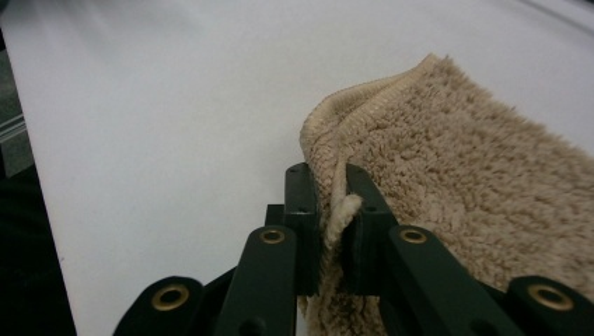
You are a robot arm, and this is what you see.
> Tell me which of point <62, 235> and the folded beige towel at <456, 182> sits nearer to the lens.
Weighing point <62, 235> against the folded beige towel at <456, 182> for camera distance, the nearer is the folded beige towel at <456, 182>.
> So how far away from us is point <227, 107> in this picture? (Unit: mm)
The z-distance from the camera to point <227, 107> is 173 mm.
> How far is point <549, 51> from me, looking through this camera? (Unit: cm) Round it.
The distance between the lens and point <549, 51> is 17 cm.
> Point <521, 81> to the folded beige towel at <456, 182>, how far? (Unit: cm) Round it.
The vector from point <521, 81> to the folded beige towel at <456, 182> has a length of 11 cm.
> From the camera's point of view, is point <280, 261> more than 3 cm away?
yes
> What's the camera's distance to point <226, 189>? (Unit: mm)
Point <226, 189> is at a depth of 146 mm.
